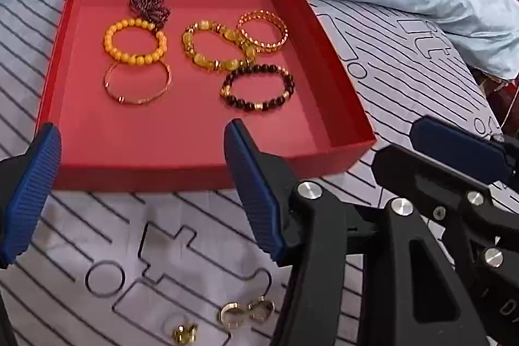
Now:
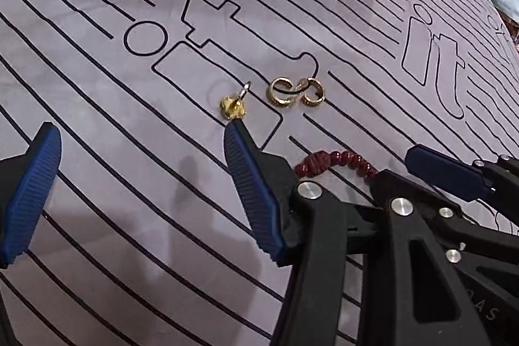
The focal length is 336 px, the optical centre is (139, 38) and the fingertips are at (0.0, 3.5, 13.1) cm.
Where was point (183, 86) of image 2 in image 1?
[139, 322]
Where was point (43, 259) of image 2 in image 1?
out of view
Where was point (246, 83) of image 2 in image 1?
[198, 312]
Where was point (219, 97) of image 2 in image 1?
[172, 327]
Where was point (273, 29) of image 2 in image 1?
[228, 250]
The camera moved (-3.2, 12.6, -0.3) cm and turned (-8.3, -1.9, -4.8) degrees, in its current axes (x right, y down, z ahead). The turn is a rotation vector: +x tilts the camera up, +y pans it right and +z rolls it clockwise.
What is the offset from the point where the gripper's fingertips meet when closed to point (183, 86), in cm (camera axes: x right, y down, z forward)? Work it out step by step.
In image 1: (139, 322)
Lens distortion: too large to triangulate
Depth by eye ≈ 18.0 cm
Right of the camera = (x − centre x) × depth / focal length = (183 − 139) × 18.0 / 336 = 2.4 cm
Down from the camera = (y − centre y) × depth / focal length = (86 − 38) × 18.0 / 336 = 2.6 cm
From the fingertips = (right, down, depth) − fingertips = (2.4, 2.6, 18.0) − (0.0, 3.5, 13.1) = (2.4, -0.9, 4.9) cm
Would closing now pinch that exact spot? no
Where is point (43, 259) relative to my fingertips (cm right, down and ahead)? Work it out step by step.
In image 1: out of view, so can't triangulate
Depth by eye ≈ 12.1 cm
Right of the camera ≈ -4.3 cm
Down from the camera ≈ 9.8 cm
From the fingertips = (right, down, depth) − fingertips = (-4.3, 9.8, 12.1) − (0.0, 3.5, 13.1) = (-4.3, 6.3, -1.0) cm
Would closing now pinch that exact spot? no
